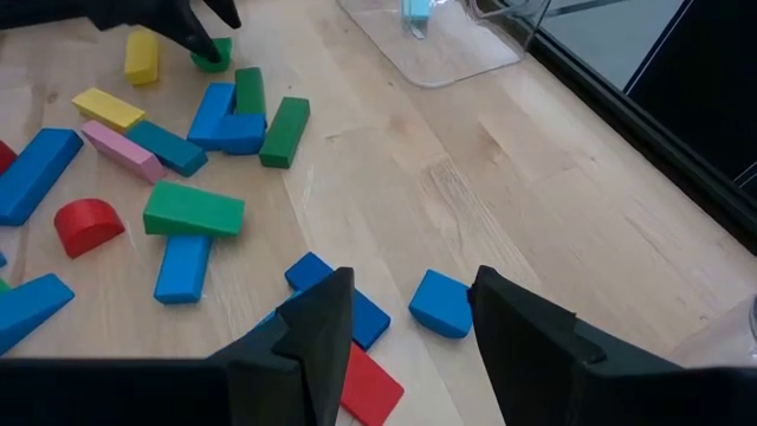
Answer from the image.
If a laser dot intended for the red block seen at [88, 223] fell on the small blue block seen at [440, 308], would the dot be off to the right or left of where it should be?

Right.

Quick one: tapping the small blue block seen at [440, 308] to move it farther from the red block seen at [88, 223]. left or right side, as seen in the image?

Left.

